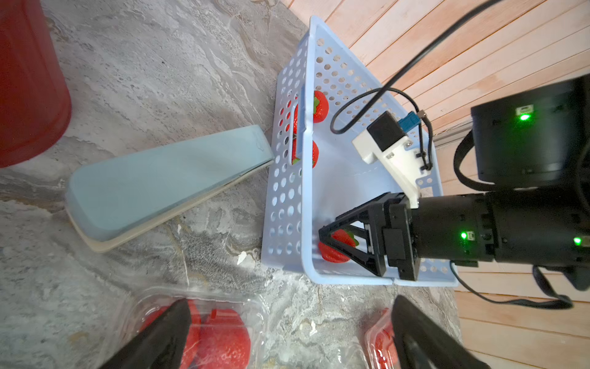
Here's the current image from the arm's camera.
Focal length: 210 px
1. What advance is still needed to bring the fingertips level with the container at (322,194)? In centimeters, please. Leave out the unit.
19.2
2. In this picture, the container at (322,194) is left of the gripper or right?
right
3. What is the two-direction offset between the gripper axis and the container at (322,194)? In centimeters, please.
right 4.6 and down 4.9
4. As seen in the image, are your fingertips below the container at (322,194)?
yes
